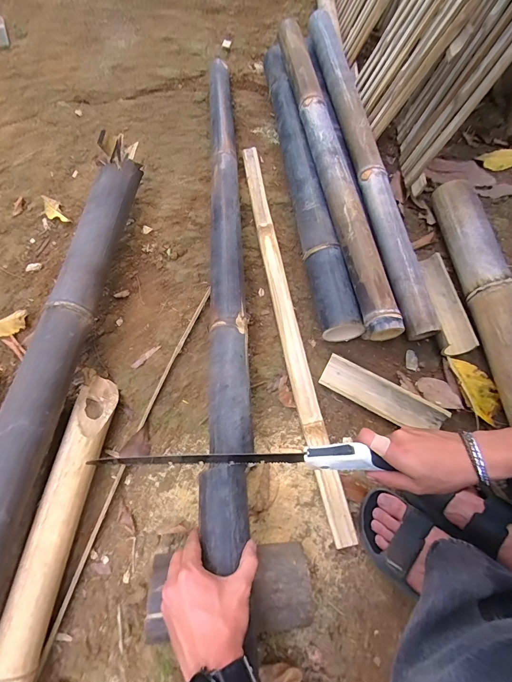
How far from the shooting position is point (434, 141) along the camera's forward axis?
2.346 feet

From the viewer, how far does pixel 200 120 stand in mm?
931

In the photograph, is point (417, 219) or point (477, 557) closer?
point (477, 557)

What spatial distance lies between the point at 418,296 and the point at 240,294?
0.337 meters

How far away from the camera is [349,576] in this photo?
52.1cm

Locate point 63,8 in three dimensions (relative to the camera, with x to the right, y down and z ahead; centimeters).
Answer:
(-69.5, -119.8, 120.7)

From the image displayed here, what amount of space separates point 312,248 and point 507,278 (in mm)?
372

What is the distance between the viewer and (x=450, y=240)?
2.377 ft

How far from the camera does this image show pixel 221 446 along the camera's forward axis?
1.475 ft

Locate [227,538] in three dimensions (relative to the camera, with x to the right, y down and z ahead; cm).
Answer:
(-3.4, 23.4, 39.7)

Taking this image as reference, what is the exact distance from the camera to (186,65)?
103.0 cm

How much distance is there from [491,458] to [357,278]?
35.5 cm

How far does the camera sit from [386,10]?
1.012 metres

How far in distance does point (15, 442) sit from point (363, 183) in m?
0.786

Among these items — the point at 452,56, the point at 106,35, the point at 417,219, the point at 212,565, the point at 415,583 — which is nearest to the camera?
the point at 212,565

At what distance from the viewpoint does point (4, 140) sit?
36.14 inches

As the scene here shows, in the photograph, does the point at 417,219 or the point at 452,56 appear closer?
the point at 452,56

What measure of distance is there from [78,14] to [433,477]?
1742 millimetres

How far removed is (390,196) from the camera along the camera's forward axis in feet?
2.291

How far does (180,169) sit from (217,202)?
264 mm

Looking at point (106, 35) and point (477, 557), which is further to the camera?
point (106, 35)

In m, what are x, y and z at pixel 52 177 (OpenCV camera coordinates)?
(-0.516, -0.415, 0.848)

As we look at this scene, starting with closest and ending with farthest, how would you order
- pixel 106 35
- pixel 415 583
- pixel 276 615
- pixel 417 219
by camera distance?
pixel 276 615 → pixel 415 583 → pixel 417 219 → pixel 106 35
